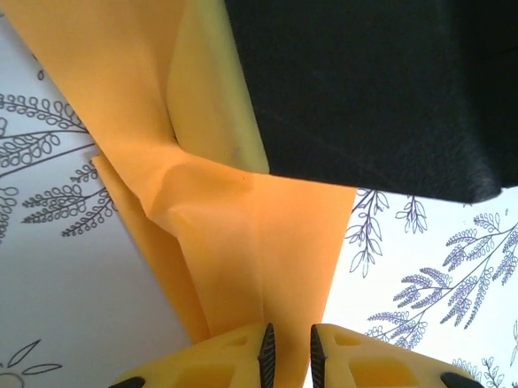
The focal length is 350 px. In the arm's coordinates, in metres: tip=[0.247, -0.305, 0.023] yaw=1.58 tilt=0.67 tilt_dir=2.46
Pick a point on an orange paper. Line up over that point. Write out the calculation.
Orange paper: pixel (259, 238)
Spot straight below the gripper: (283, 332)
Gap right in the picture: about -0.008 m
Gap up in the picture: about 0.027 m
Picture right, in the arm's axes = (cos(yaw), sin(yaw)) = (cos(1.58), sin(1.58)) = (-0.009, 1.000)
Picture up, in the arm's axes = (-sin(yaw), cos(yaw)) = (-1.000, -0.009)
Move = gap right * picture right + gap up * picture up = -0.008 * (-0.009, 1.000) + 0.027 * (-1.000, -0.009) = (-0.027, -0.008) m
Goal = tip + move = (0.247, -0.305) + (-0.027, -0.008) = (0.220, -0.313) m
Length of the move = sqrt((-0.027)^2 + (-0.008)^2) = 0.028 m
Already lined up (within 0.02 m)? 0.028 >= 0.02, so no
